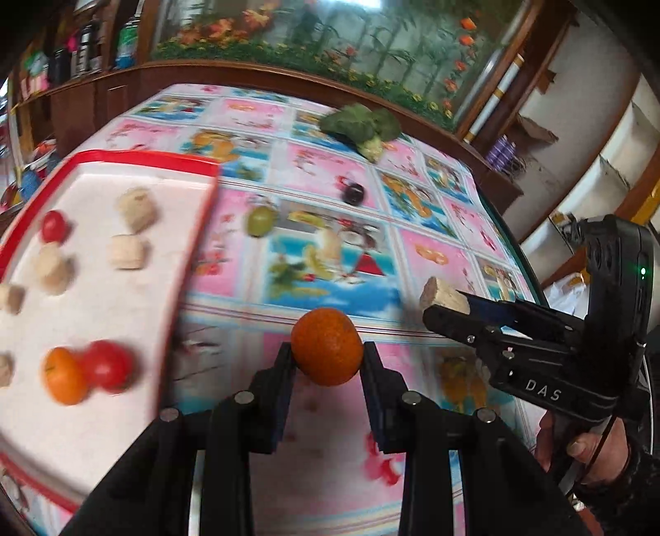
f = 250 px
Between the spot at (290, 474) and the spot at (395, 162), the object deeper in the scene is the spot at (395, 162).
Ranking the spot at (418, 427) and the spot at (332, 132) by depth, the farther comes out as the spot at (332, 132).
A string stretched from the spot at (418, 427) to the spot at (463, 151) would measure 1.531 m.
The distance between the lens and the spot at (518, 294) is 0.332 m.
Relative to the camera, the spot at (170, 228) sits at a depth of 0.178 m.
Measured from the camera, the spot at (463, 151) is 1.139 m away.
